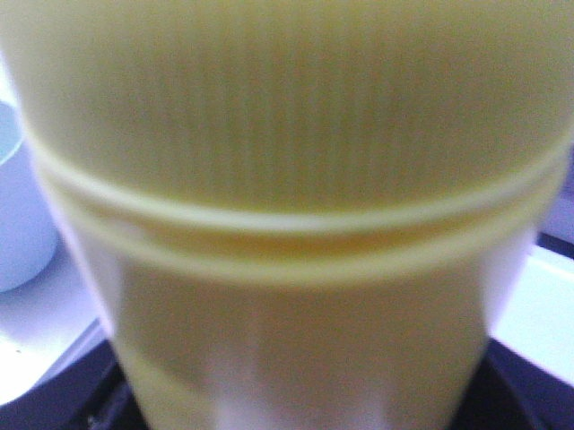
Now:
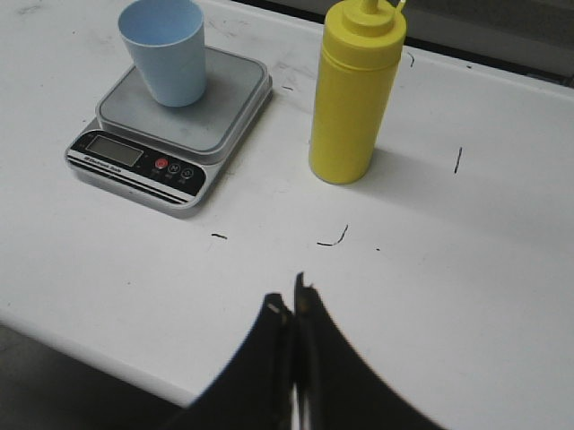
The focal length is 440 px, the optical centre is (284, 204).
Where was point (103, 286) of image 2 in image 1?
out of view
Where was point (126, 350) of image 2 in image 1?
out of view
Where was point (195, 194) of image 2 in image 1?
out of view
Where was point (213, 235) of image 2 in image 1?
out of view
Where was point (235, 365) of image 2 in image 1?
on the gripper
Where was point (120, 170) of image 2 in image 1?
out of view
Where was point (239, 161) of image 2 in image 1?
hidden
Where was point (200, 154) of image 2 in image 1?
out of view
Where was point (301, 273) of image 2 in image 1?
out of view
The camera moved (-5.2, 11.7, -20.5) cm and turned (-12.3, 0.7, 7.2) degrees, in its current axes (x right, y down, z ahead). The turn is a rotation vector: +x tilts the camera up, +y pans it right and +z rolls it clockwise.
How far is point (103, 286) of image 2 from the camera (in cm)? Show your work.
Same point in image 1: out of view, so can't triangulate
Estimated depth ≈ 38.1 cm
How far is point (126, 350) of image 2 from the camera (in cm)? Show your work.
Same point in image 1: out of view, so can't triangulate
Estimated depth ≈ 35.1 cm
